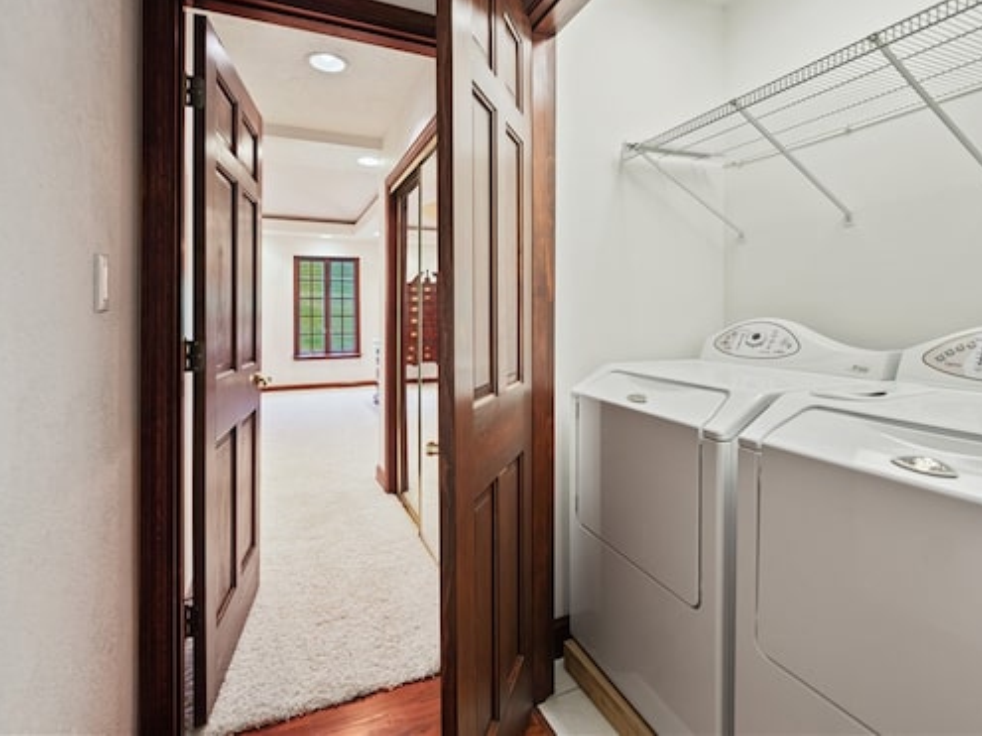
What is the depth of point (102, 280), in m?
1.200
